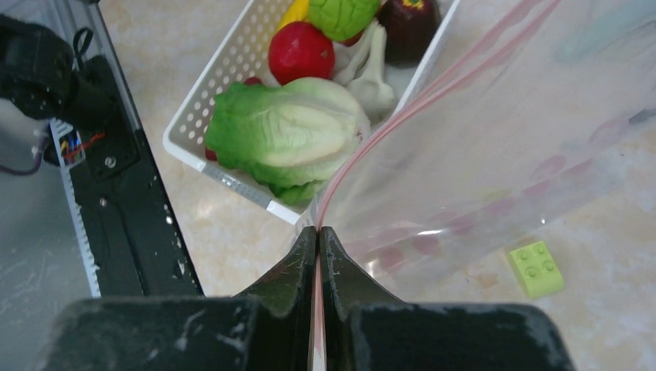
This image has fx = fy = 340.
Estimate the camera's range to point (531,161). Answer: around 0.349 m
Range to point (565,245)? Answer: around 0.322 m
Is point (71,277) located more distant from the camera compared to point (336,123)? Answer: yes
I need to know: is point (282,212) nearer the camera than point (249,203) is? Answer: yes
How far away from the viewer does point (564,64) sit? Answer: around 0.363 m
